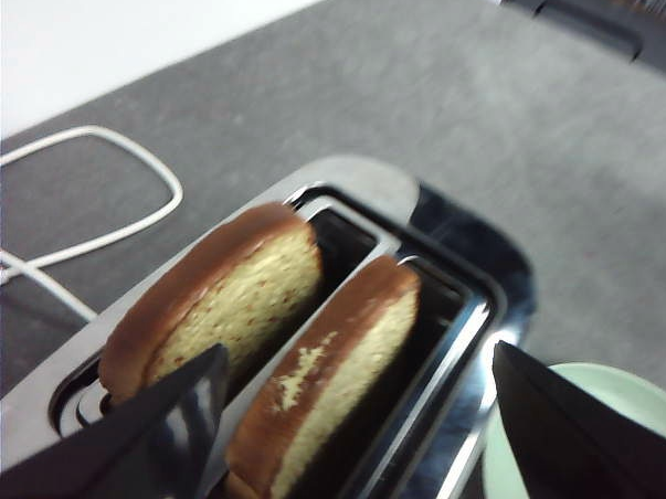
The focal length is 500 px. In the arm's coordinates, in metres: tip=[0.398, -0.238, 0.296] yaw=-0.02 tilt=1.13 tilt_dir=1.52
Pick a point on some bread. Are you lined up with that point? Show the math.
Bread: pixel (327, 372)
Going straight down, the gripper lands at: (347, 480)
Error right in the picture ~ -0.009 m
Error up in the picture ~ 0.019 m
Picture right, in the arm's axes = (cos(yaw), sin(yaw)) = (cos(-0.02), sin(-0.02)) = (1.000, -0.020)
Picture up, in the arm's axes = (-sin(yaw), cos(yaw)) = (0.020, 1.000)
Move = error right * picture right + error up * picture up = -0.009 * (1.000, -0.020) + 0.019 * (0.020, 1.000) = (-0.009, 0.019) m
Goal = tip + move = (0.398, -0.238) + (-0.009, 0.019) = (0.389, -0.219) m
Length of the move = sqrt((-0.009)**2 + 0.019**2) = 0.021 m
Lined up (within 0.02 m)? 0.021 >= 0.02, so no
